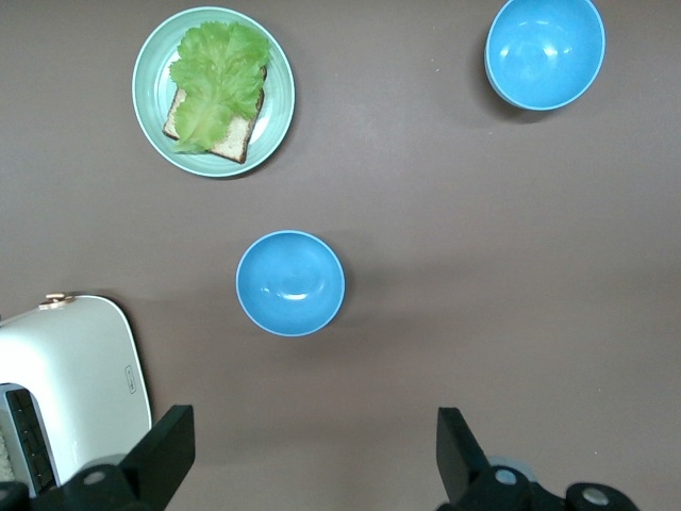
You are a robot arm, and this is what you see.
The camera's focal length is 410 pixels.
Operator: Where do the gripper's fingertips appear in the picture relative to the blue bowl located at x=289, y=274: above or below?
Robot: below
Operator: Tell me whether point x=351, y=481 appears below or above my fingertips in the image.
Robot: below
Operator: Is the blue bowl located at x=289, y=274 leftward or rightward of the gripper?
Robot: left
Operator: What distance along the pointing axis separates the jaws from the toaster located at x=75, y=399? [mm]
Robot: 265 mm
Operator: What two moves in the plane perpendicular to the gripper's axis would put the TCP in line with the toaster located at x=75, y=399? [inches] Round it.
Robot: 11 in to the left; 4 in down
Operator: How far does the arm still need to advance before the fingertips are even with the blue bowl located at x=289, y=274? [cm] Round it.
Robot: 39 cm
